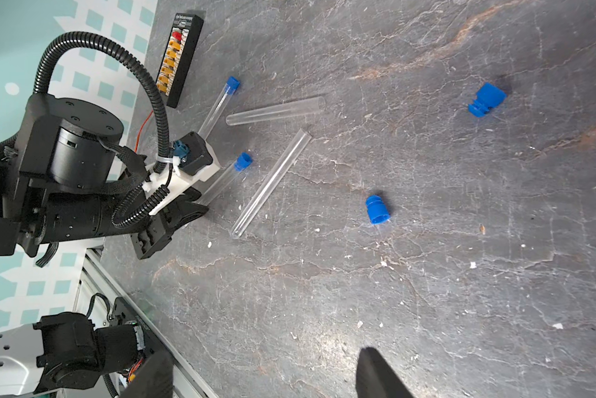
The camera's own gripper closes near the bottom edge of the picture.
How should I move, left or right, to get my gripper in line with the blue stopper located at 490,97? Right.
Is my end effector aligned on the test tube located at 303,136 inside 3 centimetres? No.
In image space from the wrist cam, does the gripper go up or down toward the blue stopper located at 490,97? Up.
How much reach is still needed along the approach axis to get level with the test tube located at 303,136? Approx. 27.8 centimetres.
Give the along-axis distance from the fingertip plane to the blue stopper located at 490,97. Approx. 17.2 centimetres.
